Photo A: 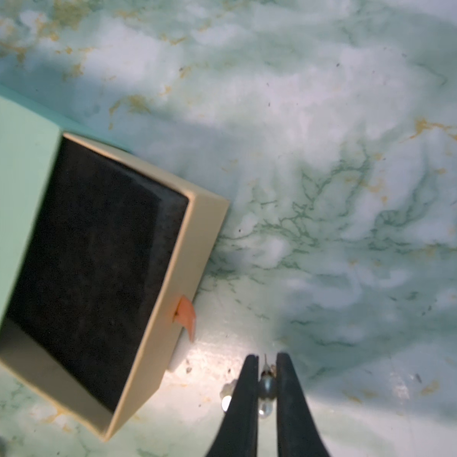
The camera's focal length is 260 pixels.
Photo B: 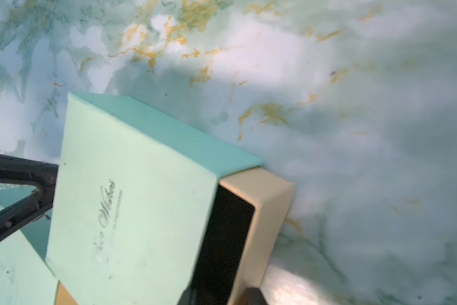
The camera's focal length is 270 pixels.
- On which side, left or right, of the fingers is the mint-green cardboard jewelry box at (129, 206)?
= left
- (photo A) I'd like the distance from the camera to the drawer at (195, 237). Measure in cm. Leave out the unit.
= 9.0
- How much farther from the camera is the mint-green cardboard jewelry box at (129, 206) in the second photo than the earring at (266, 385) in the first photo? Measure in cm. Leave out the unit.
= 3.0
